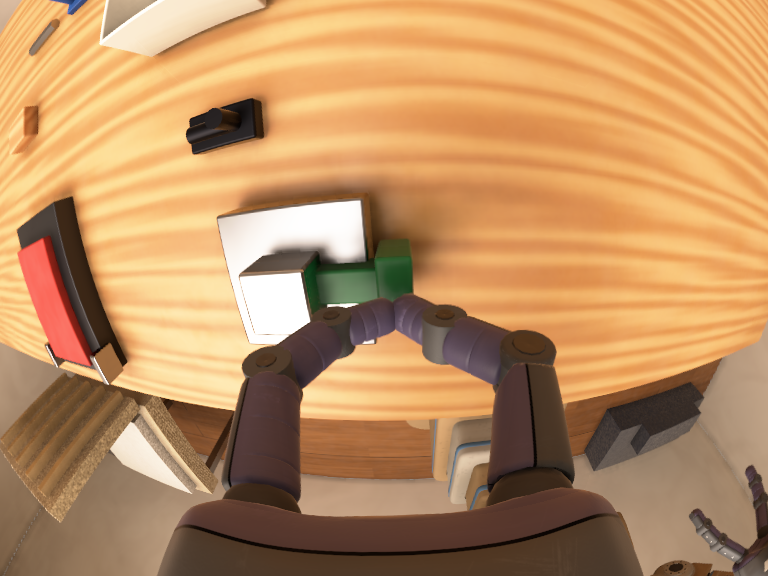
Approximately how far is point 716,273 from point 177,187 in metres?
0.50

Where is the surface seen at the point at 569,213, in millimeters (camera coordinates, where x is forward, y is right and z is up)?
(168, 124, 50)

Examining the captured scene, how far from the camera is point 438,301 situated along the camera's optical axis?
19.9cm

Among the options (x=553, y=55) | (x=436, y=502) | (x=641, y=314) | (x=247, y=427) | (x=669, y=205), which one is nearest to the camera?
(x=247, y=427)

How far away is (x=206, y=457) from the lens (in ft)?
5.30

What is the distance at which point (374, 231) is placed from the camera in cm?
18.2

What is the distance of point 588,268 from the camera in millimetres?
182

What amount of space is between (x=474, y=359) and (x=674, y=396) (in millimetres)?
2182

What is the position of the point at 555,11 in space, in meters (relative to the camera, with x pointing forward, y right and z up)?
(0.110, 0.112, 0.181)

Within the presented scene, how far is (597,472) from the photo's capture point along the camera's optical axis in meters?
1.27

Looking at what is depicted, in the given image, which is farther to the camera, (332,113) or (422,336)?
(332,113)

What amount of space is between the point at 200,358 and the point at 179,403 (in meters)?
1.69

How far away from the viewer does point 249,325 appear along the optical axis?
0.599 ft

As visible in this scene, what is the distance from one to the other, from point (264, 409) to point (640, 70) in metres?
0.29

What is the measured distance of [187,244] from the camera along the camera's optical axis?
0.626ft

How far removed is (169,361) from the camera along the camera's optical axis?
24.3 centimetres

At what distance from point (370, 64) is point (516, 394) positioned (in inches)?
7.02

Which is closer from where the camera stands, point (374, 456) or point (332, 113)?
point (332, 113)

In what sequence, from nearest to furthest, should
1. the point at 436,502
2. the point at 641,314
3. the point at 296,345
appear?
the point at 296,345, the point at 641,314, the point at 436,502

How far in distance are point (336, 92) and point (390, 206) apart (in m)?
0.08

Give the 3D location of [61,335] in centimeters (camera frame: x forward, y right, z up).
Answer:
(19.6, -37.7, -5.6)

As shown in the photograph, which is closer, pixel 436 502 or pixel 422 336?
pixel 422 336

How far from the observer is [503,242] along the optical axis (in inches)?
7.07
